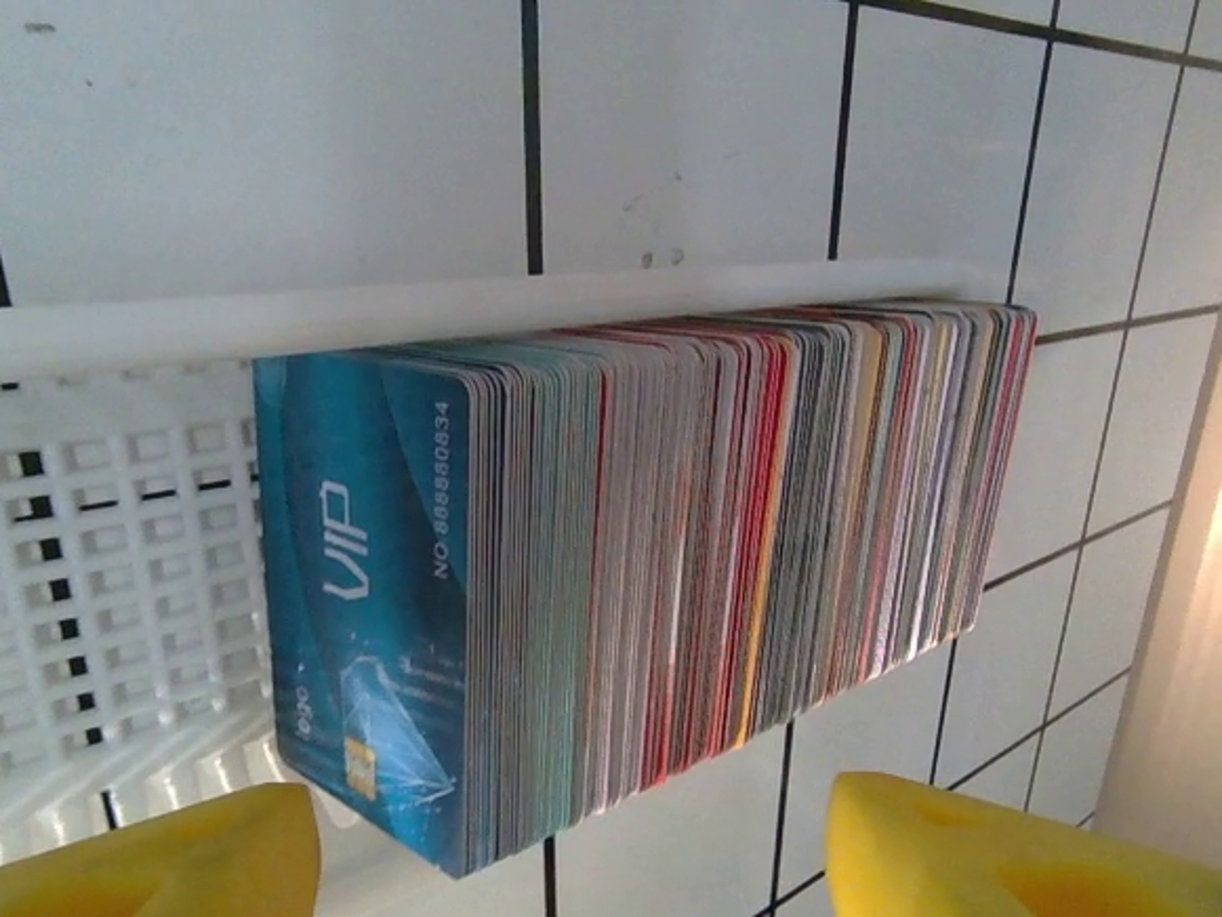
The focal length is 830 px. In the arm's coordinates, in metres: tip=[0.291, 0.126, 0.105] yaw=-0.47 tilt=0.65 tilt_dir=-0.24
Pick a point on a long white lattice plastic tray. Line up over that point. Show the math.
Long white lattice plastic tray: at (68, 528)
Spot straight below the gripper: (357, 641)
Gap right in the picture ~ -0.035 m
Gap up in the picture ~ 0.018 m
Picture right, in the arm's axes = (cos(yaw), sin(yaw)) = (cos(-0.47), sin(-0.47)) = (0.892, -0.453)
Picture up, in the arm's axes = (-sin(yaw), cos(yaw)) = (0.453, 0.892)
Move = gap right * picture right + gap up * picture up = -0.035 * (0.892, -0.453) + 0.018 * (0.453, 0.892) = (-0.023, 0.032) m
New position = tip + move = (0.291, 0.126) + (-0.023, 0.032) = (0.268, 0.158) m
Length of the move = sqrt((-0.023)**2 + 0.032**2) = 0.039 m
Already lined up (within 0.02 m)? 0.039 >= 0.02, so no
